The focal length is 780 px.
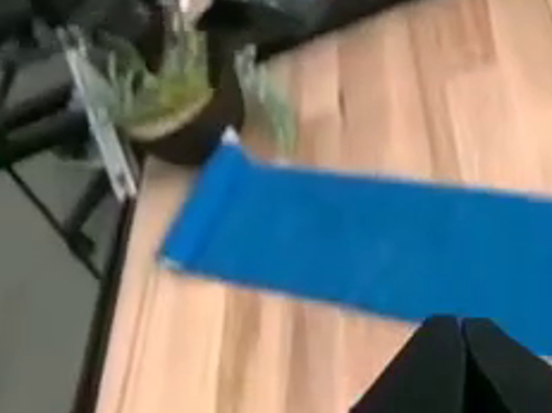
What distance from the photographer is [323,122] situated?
601 millimetres

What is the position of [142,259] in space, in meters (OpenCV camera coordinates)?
(-0.099, 0.041, 0.612)

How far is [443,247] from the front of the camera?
46.5 cm

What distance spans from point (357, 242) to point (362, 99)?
0.461 feet

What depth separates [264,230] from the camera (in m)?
0.557

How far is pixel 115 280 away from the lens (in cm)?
61.0

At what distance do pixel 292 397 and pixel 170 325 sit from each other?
0.126 meters

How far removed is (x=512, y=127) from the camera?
0.497 m

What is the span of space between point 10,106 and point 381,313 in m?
0.528

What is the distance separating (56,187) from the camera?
207.3cm

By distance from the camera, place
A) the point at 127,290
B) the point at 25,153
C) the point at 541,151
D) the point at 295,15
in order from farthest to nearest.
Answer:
the point at 25,153, the point at 127,290, the point at 541,151, the point at 295,15

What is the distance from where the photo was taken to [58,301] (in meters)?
1.913

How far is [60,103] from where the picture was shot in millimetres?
808

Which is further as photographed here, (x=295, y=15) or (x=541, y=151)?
(x=541, y=151)

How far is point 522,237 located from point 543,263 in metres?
0.025

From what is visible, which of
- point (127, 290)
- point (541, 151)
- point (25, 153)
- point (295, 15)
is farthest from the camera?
point (25, 153)

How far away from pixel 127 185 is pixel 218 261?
14.9 cm

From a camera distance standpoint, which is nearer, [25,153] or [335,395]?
[335,395]

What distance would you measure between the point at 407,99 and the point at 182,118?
16.9 centimetres

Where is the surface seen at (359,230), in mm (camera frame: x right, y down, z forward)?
(57, 16, 510)

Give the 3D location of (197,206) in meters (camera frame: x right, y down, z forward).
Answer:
(-0.056, 0.000, 0.593)

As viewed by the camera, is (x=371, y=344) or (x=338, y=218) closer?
(x=371, y=344)

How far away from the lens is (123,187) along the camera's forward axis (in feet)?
2.213
